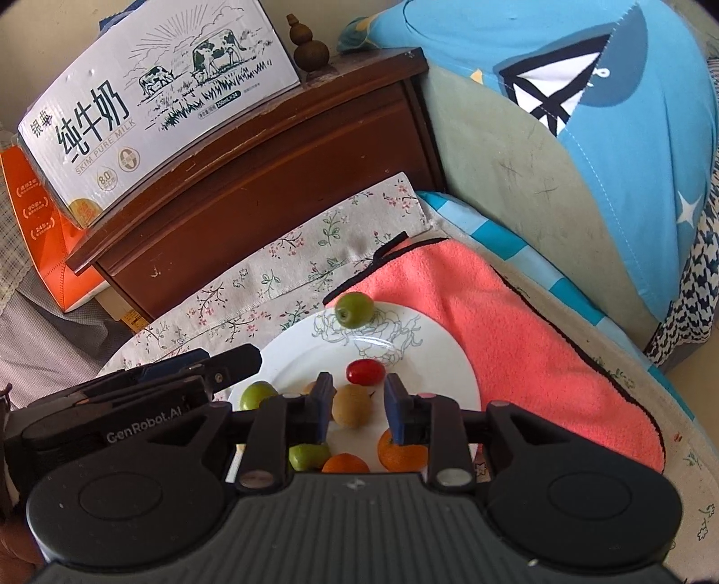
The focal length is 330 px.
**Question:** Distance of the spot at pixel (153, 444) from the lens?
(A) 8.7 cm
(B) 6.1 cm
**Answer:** B

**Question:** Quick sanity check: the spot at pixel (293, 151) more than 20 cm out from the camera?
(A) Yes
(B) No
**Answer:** A

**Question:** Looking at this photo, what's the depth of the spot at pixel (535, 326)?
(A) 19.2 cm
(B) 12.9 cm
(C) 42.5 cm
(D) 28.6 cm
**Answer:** A

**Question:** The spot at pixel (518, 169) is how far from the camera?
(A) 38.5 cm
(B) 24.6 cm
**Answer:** B

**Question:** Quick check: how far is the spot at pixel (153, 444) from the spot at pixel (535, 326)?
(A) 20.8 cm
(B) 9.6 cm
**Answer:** A

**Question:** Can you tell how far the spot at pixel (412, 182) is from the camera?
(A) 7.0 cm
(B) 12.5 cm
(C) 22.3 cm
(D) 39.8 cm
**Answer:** D

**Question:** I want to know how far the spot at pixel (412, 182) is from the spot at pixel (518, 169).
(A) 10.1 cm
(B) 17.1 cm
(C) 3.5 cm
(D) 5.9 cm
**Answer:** B

